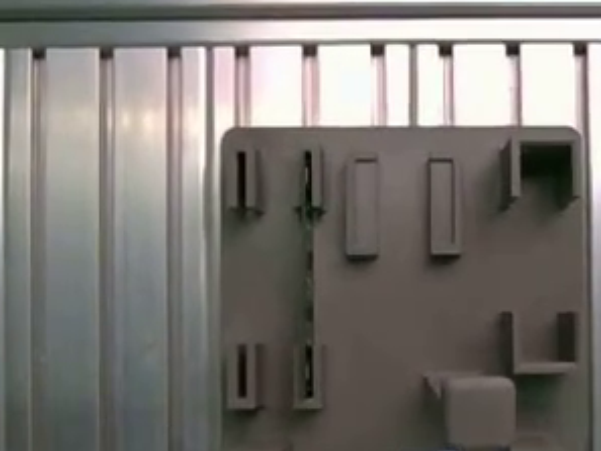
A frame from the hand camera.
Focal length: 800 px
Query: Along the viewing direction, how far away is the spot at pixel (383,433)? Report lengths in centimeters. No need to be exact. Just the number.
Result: 44
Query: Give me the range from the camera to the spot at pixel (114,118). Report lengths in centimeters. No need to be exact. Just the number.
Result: 49
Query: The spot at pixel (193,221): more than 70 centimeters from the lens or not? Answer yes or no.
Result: no
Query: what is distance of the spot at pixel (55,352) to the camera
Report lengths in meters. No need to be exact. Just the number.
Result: 0.48
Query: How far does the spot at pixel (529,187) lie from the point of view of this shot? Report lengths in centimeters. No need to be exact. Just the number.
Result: 45
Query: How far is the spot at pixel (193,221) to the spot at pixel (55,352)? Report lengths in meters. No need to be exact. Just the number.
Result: 0.11
